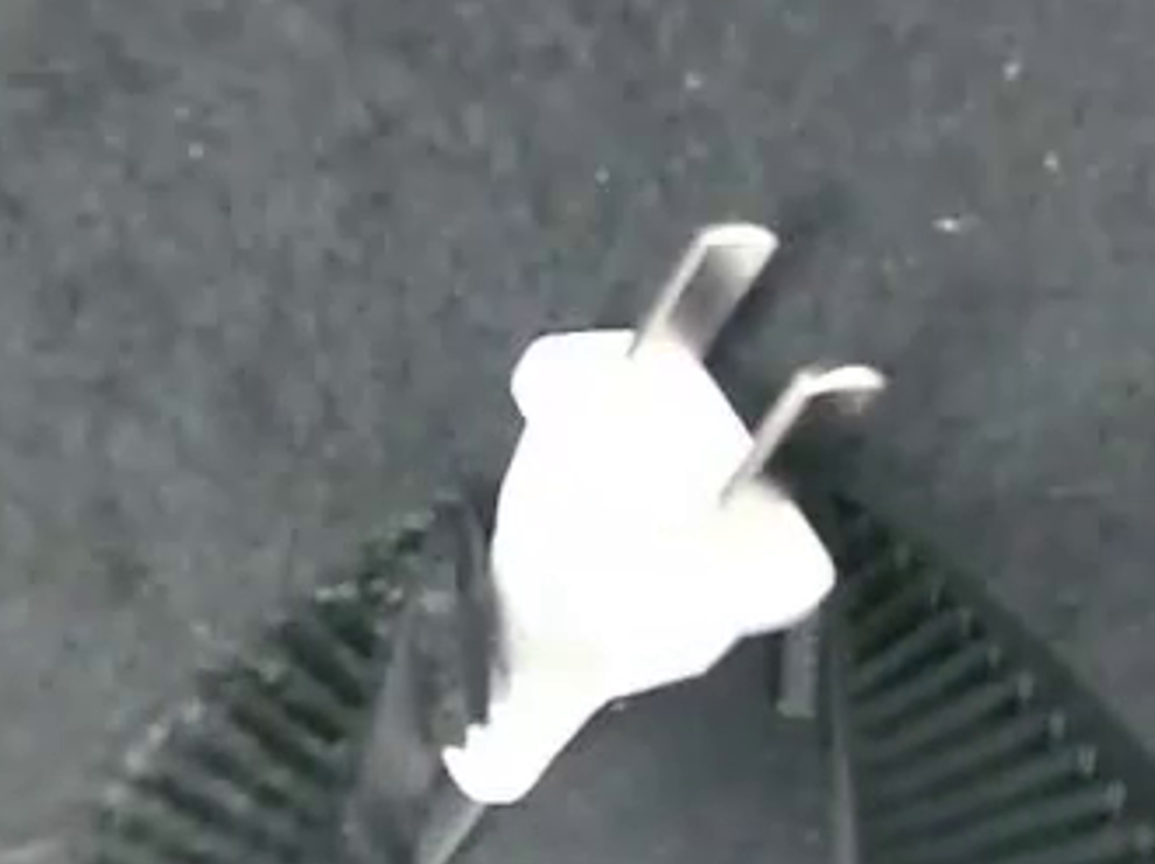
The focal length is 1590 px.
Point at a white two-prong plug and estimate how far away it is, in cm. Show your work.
Position in the image: (600, 484)
Opposite edges: (516, 370), (712, 664)
Size in the image = √((712 − 516)² + (664 − 370)²) = 353 px
Physical size ≈ 2.6 cm
Distance = focal length × physical size / size in the image = 1590 × 2.6 / 353 = 11.7 cm
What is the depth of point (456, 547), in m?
0.12
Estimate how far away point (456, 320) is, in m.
0.11
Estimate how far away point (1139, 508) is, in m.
0.12
